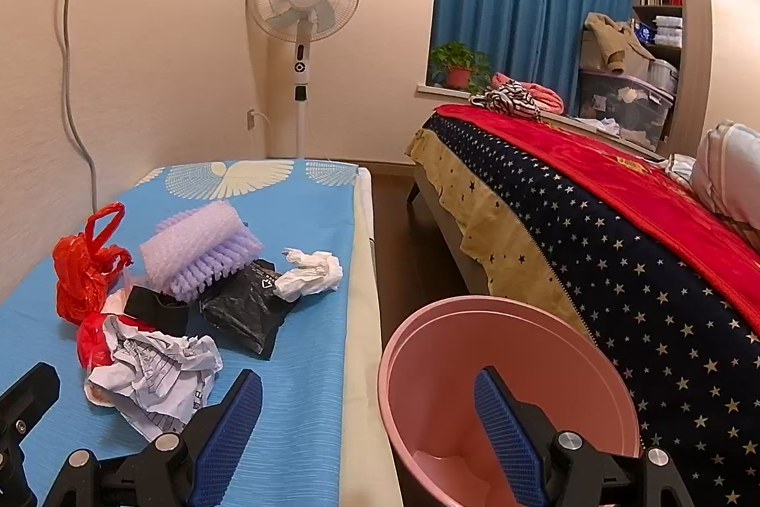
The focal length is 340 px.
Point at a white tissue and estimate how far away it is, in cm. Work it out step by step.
Pixel: (319, 271)
Edge pixels: (282, 274), (341, 279)
Span in pixels = sqrt((341 - 282)^2 + (279 - 274)^2) = 59 px
Physical span ≈ 5.1 cm
Distance = focal length * physical span / span in pixels = 340 * 5.1 / 59 = 29.4 cm
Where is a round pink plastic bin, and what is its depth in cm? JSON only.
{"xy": [432, 358], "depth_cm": 34.9}
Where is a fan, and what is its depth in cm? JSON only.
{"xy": [298, 7], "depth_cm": 93.1}
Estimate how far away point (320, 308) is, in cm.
28.5
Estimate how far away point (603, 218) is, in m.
0.300
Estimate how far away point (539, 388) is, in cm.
34.4
